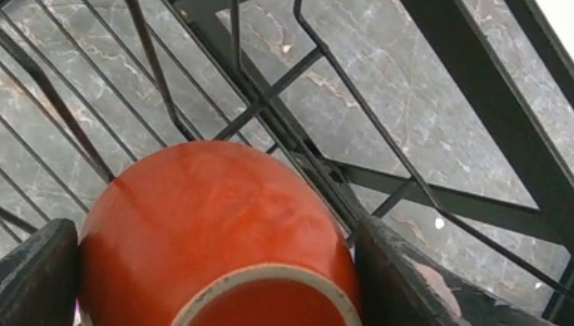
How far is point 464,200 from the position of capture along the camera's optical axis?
213mm

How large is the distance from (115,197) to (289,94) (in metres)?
0.260

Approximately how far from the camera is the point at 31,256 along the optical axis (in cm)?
11.3

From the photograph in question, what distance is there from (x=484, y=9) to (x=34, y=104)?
0.947 feet

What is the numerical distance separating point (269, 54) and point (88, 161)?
12.2 centimetres

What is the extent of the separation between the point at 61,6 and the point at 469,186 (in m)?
0.284

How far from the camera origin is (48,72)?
0.331 metres

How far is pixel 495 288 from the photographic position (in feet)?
1.517

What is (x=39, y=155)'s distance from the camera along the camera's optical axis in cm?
33.6

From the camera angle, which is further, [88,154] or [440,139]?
[440,139]

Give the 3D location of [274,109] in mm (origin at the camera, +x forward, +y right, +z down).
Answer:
(336, -7, -28)

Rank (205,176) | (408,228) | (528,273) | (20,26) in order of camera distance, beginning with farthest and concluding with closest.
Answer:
(528,273)
(408,228)
(20,26)
(205,176)

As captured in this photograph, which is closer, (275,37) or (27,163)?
(27,163)

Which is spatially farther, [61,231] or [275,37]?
[275,37]

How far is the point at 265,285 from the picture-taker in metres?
0.109

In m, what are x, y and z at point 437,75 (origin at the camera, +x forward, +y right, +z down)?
(0.424, 0.096, -0.057)

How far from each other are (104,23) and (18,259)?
24.0 centimetres

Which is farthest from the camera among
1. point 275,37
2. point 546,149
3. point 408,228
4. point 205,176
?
point 408,228

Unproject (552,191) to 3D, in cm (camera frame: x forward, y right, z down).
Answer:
(16.1, 6.3, 0.7)

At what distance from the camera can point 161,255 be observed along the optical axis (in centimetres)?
11.4

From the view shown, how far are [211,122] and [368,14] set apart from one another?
12.4 centimetres

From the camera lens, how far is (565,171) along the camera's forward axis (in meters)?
0.154

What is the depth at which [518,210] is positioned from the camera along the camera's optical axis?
0.614 ft
